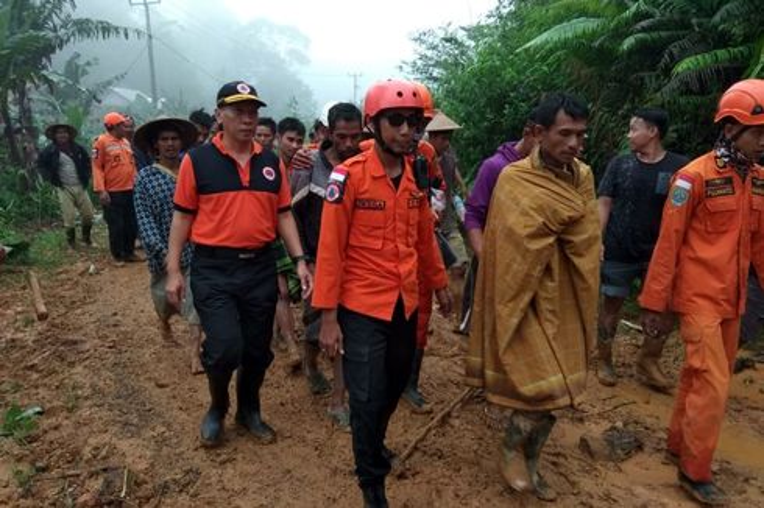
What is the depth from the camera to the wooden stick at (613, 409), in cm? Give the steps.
Edges: (587, 416), (634, 400)
Real size across the line of sight ~ 35.5 cm
Size in the image = sqrt((634 - 587)**2 + (416 - 400)**2) = 50 px
Focal length ~ 640 px
Depth = focal length * real size / size in the image = 640 * 35.5 / 50 = 454.4 cm
